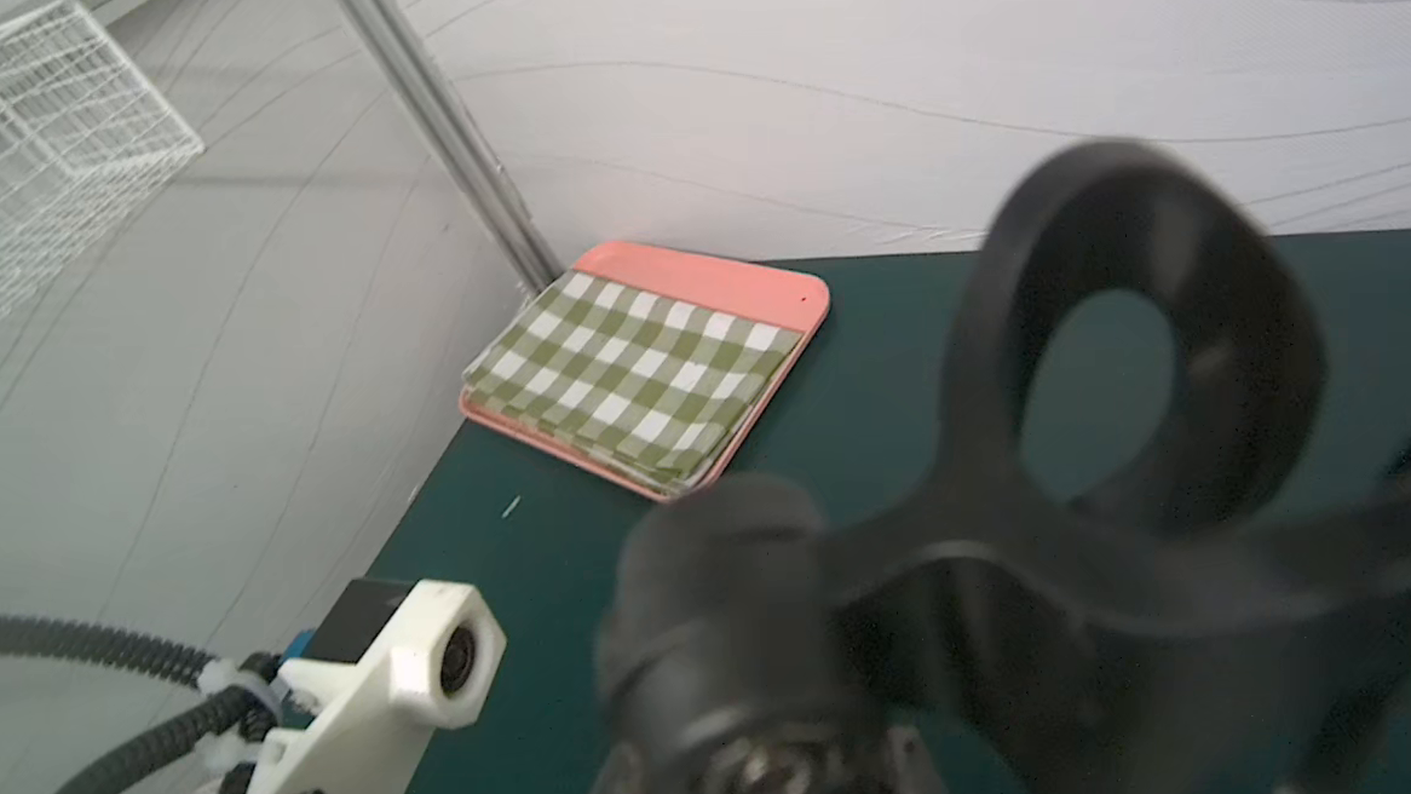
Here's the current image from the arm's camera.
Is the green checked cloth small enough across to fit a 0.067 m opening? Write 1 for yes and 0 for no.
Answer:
0
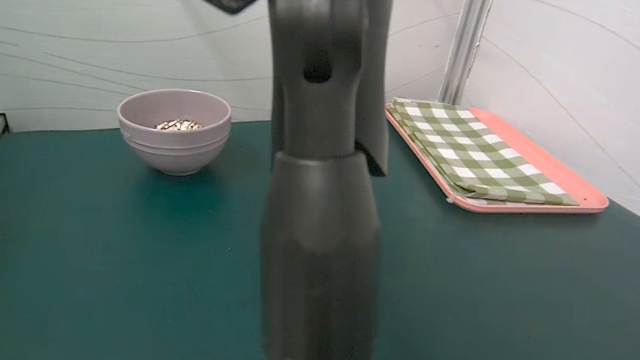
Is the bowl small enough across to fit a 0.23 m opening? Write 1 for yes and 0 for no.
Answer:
1
